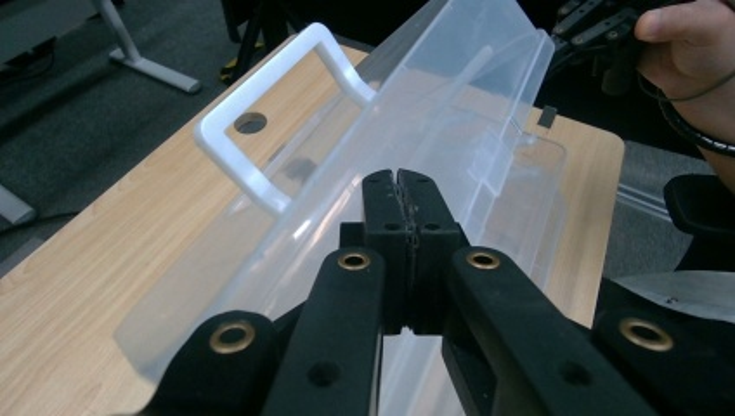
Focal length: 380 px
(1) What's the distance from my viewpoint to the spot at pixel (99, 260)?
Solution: 435 millimeters
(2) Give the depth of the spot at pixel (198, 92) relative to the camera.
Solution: 1602 millimeters
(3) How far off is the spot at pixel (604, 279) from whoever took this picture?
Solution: 519 millimeters
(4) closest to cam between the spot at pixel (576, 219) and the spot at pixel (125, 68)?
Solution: the spot at pixel (576, 219)
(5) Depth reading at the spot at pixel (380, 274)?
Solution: 74 millimeters
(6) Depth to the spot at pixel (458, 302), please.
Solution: 75 millimeters
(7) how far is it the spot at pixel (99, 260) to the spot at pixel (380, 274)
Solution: 481 millimeters
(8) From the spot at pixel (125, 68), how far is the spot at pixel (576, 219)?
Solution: 1928 millimeters
